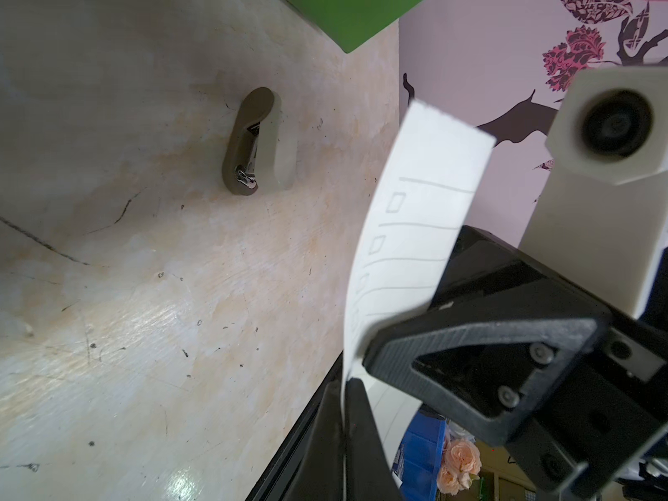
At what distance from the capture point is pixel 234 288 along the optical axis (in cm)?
20.0

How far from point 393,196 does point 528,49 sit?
24.78 inches

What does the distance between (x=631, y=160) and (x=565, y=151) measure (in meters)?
0.019

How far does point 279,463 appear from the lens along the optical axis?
0.883 ft

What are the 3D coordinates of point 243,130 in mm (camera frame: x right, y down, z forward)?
(-59, -74, 183)

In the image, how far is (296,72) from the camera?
24.2cm

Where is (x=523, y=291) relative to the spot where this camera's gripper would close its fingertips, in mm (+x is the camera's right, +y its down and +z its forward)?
(67, -34, 4)

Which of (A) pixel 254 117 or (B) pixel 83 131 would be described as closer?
(B) pixel 83 131

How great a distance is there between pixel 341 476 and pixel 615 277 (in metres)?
0.122

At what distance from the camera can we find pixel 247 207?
0.204 m

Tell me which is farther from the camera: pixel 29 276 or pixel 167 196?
pixel 167 196

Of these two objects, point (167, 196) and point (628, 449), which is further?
point (167, 196)

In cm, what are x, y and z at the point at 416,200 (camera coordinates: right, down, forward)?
(2.3, -1.3, 7.8)

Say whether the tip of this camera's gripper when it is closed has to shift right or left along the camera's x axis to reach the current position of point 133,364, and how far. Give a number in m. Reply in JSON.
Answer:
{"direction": "left", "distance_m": 0.103}

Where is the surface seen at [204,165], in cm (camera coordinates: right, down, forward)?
(-7.8, -4.8, 17.0)

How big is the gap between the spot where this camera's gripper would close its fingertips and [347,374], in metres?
0.012

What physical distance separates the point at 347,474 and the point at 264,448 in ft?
0.732

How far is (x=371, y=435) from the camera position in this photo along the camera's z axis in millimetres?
72

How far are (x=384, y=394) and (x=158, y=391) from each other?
0.129m

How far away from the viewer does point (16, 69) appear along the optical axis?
99 millimetres

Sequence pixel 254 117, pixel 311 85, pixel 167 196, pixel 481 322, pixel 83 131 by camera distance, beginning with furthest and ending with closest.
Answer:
1. pixel 311 85
2. pixel 254 117
3. pixel 167 196
4. pixel 83 131
5. pixel 481 322

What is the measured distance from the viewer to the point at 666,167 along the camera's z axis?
80 millimetres

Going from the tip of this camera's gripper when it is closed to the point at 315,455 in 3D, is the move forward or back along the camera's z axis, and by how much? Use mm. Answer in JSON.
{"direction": "back", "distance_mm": 30}

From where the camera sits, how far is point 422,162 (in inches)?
2.88

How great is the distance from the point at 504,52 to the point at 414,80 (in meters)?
0.167

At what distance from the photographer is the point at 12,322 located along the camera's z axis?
0.347 feet

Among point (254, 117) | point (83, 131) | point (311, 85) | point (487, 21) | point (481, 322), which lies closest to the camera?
point (481, 322)
